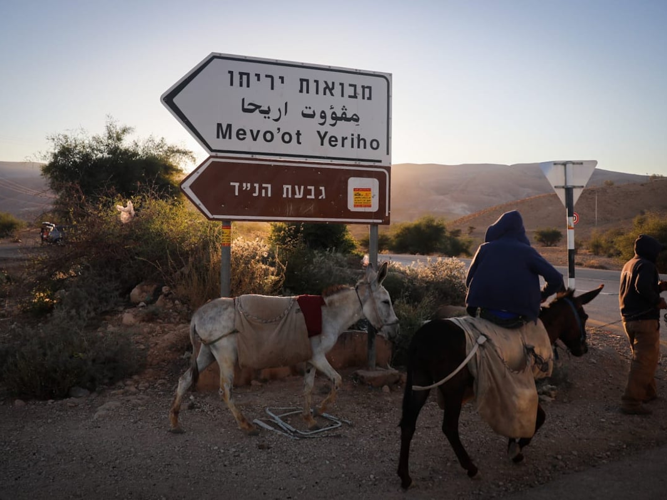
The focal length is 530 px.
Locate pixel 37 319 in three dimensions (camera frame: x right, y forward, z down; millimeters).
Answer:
(-4696, 8490, 1104)

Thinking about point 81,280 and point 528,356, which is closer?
point 528,356

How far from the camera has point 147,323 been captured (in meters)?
7.83

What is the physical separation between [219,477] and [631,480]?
323cm

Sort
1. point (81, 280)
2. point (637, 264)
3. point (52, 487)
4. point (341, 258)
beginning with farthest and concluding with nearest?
point (341, 258)
point (81, 280)
point (637, 264)
point (52, 487)

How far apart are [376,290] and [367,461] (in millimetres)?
1571

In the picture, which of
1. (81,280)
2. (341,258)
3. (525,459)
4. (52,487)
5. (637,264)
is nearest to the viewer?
(52,487)

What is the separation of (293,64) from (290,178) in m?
1.47

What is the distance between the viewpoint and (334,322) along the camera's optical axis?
525 centimetres

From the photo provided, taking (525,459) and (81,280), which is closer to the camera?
(525,459)

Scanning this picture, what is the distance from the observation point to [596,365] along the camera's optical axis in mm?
7463

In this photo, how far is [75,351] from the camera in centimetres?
626

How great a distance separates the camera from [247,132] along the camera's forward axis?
260 inches

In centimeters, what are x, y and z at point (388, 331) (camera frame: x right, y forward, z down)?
(53, 511, 78)

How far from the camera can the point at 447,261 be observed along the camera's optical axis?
1098cm

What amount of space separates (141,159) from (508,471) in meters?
29.1

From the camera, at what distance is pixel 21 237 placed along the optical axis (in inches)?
1438

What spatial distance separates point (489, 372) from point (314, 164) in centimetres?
371

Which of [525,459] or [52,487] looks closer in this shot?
[52,487]

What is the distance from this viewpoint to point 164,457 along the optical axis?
14.7ft

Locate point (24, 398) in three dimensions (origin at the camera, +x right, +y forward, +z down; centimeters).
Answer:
(-335, 579, 161)

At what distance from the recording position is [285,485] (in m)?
4.06

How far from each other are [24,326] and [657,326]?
849cm
